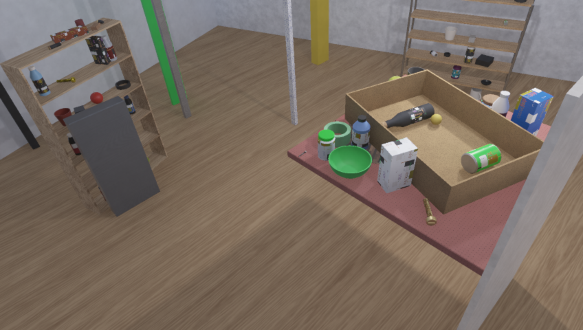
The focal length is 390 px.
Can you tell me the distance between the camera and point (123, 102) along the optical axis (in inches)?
86.50

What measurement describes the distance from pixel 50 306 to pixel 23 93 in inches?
44.42

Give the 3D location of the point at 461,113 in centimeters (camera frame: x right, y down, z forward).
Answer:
(67.6, -20.6, 153.8)

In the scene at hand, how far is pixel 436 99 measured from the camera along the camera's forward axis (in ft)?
5.413

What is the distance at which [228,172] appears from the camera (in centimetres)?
279.1

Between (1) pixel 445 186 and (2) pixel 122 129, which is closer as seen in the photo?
(1) pixel 445 186

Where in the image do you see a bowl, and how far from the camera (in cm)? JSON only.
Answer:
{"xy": [350, 161], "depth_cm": 139.8}

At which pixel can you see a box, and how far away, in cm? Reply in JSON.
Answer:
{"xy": [531, 110], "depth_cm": 131.0}

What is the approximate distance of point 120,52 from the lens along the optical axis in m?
2.441

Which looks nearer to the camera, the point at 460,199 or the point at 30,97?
the point at 460,199

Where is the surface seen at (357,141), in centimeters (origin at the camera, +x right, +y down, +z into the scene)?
(24.3, -8.5, 143.1)

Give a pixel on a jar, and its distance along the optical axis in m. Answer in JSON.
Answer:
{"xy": [325, 144], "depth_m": 1.363}

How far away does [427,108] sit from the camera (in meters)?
1.537

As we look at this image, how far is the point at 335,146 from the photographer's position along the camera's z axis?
1.475 meters

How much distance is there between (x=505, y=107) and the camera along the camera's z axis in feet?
4.588

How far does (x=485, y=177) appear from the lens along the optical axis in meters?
1.168

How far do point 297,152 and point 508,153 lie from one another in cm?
76.0

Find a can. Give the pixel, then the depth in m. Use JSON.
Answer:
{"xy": [480, 159], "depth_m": 1.277}

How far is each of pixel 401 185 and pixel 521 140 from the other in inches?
17.73

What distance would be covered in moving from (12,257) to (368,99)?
227.1 cm

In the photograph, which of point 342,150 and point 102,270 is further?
point 102,270
